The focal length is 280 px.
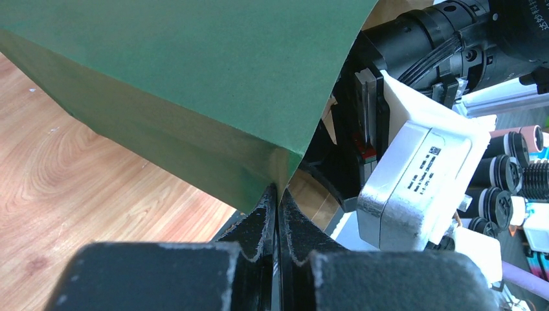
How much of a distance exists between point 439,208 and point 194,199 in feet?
0.957

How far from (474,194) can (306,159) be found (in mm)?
520

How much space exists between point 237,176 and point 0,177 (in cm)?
24.2

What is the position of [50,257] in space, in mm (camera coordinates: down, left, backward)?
(93, 214, -259)

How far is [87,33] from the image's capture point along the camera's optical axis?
0.468 ft

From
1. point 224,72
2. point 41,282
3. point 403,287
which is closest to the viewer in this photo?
point 403,287

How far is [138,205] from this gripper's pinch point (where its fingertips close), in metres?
0.218

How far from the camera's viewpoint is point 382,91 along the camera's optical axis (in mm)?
129

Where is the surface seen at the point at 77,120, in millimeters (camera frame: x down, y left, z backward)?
(-37, 202, -277)

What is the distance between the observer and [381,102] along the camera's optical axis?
12.9 cm

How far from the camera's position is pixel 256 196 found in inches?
6.40

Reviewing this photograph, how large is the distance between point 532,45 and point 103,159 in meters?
0.342

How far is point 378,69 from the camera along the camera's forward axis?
0.129 m

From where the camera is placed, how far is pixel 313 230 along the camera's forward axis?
0.288 feet

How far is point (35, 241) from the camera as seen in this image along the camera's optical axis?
9.98 inches

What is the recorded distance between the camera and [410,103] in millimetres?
115

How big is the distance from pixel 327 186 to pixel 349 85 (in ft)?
0.237

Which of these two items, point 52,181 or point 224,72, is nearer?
point 224,72

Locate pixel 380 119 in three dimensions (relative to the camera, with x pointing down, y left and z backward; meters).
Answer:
(-0.019, -0.048, -0.134)

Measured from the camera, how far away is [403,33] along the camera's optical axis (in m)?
0.152

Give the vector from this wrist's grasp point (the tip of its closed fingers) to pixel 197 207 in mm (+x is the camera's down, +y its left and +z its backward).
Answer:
(42, 97, -188)

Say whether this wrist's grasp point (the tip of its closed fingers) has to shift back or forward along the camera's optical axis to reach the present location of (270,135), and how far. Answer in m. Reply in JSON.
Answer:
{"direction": "back", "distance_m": 0.045}

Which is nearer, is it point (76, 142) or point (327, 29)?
point (327, 29)

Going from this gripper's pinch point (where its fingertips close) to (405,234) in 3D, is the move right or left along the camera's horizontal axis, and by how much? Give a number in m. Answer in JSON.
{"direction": "right", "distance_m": 0.044}

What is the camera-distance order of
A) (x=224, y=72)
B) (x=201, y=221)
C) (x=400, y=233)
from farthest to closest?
(x=201, y=221) > (x=224, y=72) > (x=400, y=233)

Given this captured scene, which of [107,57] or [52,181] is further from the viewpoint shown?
[52,181]

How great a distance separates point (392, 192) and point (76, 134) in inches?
11.91
